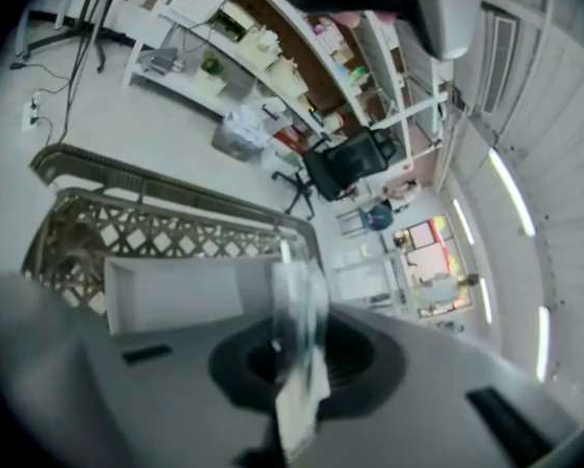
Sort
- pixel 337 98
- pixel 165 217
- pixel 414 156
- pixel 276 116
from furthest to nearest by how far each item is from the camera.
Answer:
pixel 414 156
pixel 337 98
pixel 276 116
pixel 165 217

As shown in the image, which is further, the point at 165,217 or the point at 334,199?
the point at 334,199

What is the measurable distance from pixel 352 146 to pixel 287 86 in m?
0.846

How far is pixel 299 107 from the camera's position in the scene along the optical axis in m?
1.087

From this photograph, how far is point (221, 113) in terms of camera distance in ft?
3.470

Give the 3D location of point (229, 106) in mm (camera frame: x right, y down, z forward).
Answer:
(-549, -1044, 1047)

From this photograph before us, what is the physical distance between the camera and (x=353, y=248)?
2.684 m

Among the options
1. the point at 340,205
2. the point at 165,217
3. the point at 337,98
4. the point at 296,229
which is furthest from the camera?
the point at 340,205

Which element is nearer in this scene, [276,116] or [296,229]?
[296,229]

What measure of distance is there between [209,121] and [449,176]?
5.396 meters

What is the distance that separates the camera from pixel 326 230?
2.092 m

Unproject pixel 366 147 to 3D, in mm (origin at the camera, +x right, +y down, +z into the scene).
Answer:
(736, -874, 1324)

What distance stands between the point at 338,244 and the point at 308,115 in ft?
5.670

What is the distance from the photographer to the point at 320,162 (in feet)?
4.612

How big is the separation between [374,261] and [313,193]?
1225 millimetres

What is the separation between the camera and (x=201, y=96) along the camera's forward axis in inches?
34.48

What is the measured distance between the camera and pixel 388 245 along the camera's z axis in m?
5.257

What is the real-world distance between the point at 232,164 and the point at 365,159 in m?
1.256

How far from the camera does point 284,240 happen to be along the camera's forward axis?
39.9 centimetres

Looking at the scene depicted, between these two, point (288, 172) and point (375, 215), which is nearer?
point (288, 172)

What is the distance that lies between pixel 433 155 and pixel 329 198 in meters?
4.020

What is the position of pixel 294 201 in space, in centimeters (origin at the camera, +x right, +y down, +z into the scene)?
(2.4, -32.7, 155.4)

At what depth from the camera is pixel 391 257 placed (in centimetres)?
158.9
